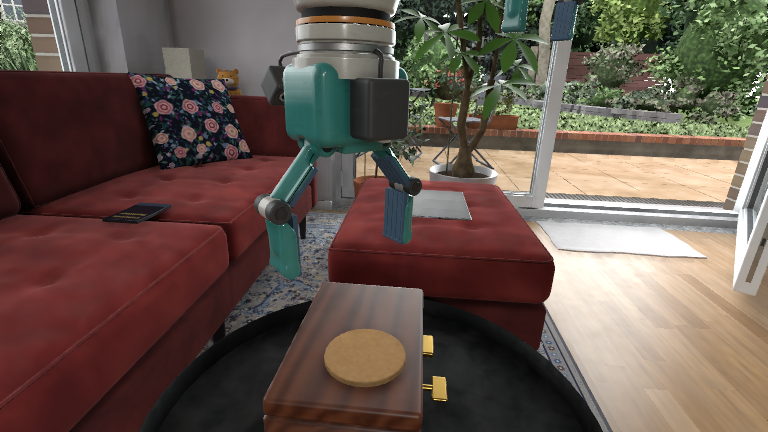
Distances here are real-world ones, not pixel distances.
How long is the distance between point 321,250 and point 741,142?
539.9 centimetres

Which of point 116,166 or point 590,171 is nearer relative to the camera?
point 116,166

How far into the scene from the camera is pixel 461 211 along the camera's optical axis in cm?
112.1

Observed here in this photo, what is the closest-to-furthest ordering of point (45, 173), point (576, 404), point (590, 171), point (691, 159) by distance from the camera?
point (576, 404), point (45, 173), point (590, 171), point (691, 159)

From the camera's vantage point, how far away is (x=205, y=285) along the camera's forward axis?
2.899 feet

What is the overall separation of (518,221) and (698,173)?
13.080 ft

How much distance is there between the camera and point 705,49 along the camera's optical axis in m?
7.291

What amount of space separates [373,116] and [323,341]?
24.8 centimetres

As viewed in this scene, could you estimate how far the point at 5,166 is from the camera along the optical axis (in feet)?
3.258

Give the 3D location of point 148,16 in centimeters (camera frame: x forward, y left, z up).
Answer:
(203.1, 122.7, 103.9)

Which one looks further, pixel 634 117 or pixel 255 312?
pixel 634 117

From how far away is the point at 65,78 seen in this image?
1176mm

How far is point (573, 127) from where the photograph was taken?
5663 millimetres

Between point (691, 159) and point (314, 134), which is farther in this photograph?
point (691, 159)

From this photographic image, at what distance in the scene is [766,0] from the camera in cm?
719.8

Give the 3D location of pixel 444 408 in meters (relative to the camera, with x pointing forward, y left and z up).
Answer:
(0.442, -0.069, -0.218)

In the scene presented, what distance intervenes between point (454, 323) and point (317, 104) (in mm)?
456

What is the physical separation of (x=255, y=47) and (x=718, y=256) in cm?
269.5

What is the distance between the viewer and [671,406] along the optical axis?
1032 mm

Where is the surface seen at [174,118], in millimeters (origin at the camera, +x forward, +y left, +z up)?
(1486, 798, 372)

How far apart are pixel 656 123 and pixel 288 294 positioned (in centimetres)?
751.8

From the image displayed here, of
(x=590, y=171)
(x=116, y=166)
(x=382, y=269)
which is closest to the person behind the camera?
(x=382, y=269)

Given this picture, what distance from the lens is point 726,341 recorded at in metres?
1.306
